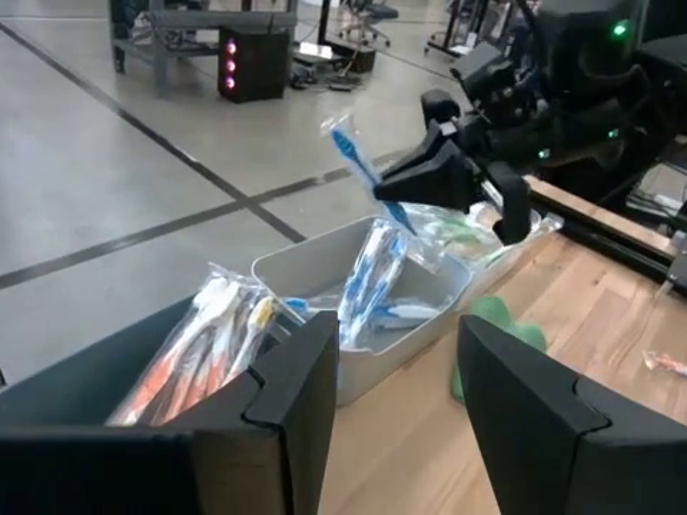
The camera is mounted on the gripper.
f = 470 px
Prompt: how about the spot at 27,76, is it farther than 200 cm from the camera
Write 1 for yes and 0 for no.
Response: 1

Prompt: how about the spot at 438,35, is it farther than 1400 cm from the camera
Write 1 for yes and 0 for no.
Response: 0

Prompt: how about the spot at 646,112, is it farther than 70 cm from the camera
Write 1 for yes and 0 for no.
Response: 0

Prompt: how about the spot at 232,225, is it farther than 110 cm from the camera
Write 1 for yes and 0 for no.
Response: 1

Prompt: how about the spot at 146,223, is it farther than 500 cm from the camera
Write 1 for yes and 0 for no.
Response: 0

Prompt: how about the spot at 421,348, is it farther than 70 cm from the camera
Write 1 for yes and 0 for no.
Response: 0

